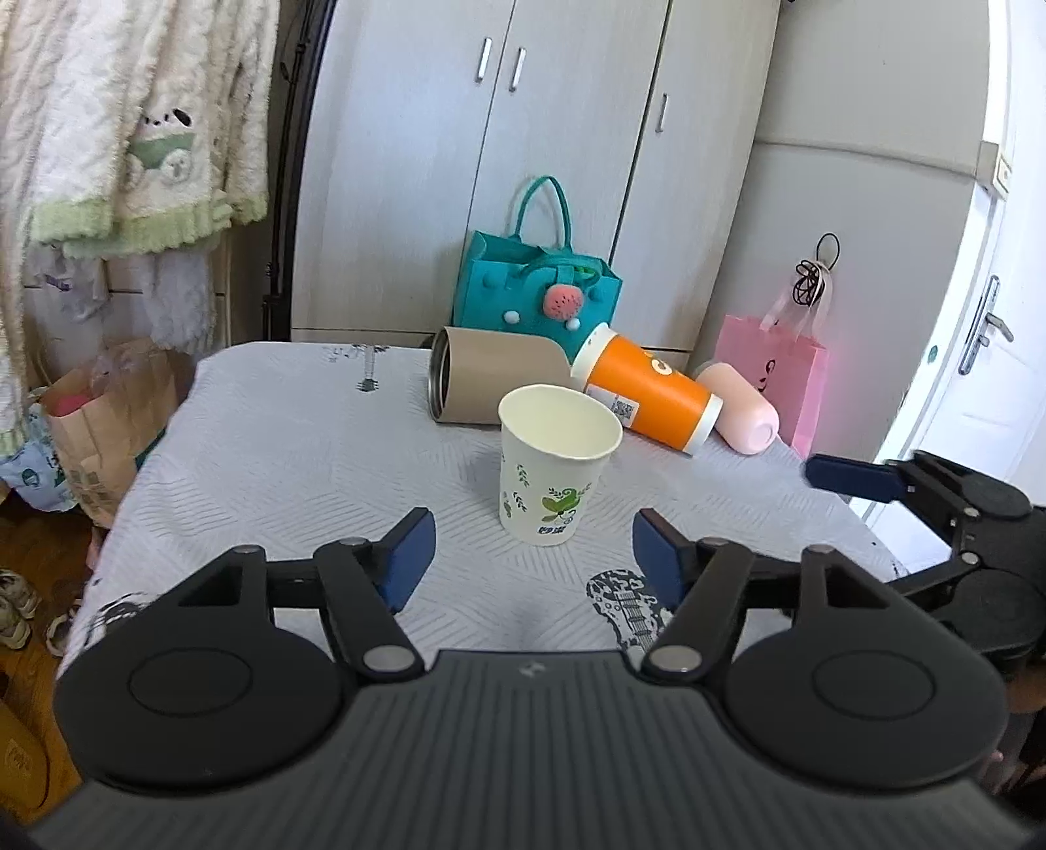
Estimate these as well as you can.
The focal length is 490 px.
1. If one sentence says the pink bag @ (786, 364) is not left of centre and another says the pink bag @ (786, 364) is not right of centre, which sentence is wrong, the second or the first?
the second
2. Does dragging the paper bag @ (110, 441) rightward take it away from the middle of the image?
no
